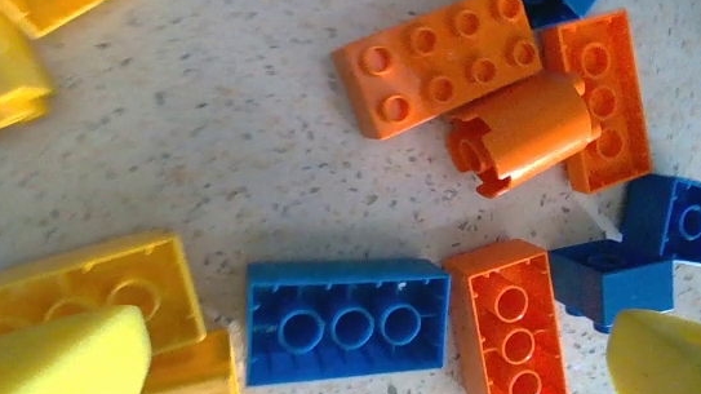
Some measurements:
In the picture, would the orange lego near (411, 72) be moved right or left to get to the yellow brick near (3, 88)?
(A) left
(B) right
(A)
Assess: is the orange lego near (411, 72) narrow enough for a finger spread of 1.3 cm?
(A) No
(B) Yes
(A)
